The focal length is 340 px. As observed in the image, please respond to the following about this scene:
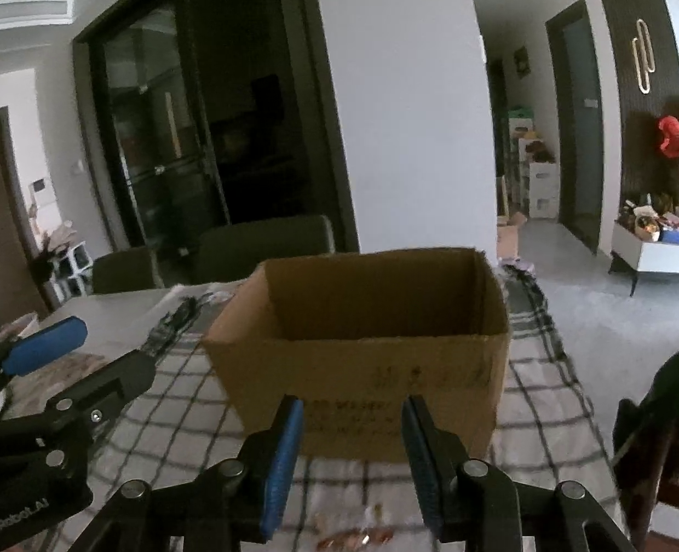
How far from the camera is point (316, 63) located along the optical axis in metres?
1.183

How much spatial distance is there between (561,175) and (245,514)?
3641 mm

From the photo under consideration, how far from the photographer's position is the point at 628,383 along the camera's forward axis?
1.030 meters

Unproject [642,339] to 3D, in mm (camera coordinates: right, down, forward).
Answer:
(1598, 281, 1224)

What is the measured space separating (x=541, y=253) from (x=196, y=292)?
249.5 cm

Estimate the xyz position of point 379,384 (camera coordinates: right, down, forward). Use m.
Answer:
(0.028, 0.076, 0.227)

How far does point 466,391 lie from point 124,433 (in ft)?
1.416

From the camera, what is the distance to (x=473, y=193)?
1.282 metres

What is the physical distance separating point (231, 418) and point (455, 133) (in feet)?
4.108

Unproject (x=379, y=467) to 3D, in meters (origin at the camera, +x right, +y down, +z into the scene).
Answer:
(0.036, 0.178, 0.278)

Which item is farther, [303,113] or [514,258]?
[514,258]

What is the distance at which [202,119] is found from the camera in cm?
148.9

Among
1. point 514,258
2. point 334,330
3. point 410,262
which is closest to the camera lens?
point 410,262

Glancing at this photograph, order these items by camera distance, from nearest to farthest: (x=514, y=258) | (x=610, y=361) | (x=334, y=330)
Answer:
1. (x=334, y=330)
2. (x=610, y=361)
3. (x=514, y=258)

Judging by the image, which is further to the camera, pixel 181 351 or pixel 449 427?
pixel 181 351

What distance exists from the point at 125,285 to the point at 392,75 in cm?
120.6

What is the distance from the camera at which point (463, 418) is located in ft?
0.750

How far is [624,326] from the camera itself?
135.8 cm

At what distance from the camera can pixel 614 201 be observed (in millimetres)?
1767

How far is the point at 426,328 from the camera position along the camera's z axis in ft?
1.189

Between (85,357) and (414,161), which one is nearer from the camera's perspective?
(85,357)

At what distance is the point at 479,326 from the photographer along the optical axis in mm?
307

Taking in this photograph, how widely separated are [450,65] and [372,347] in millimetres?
1292
